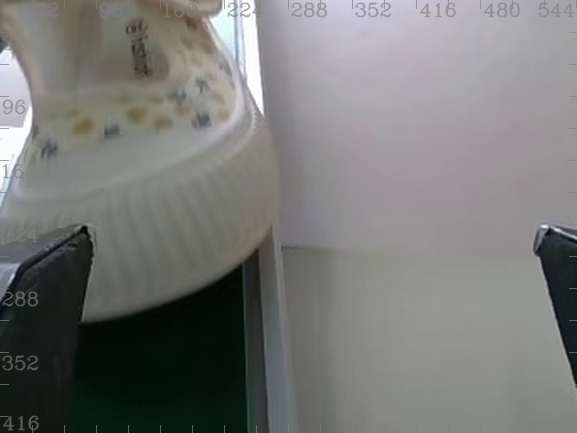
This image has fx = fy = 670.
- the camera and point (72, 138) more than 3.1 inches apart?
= Yes
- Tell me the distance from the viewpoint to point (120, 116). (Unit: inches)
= 6.7
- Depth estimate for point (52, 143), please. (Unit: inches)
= 6.6
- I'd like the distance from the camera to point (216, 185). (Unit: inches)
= 6.4
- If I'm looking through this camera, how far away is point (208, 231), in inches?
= 6.3
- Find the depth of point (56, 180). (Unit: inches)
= 6.3
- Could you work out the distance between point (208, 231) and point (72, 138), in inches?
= 1.7
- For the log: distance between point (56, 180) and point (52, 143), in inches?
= 0.5
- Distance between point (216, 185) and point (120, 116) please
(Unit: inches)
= 1.3
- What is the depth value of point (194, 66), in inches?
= 7.2
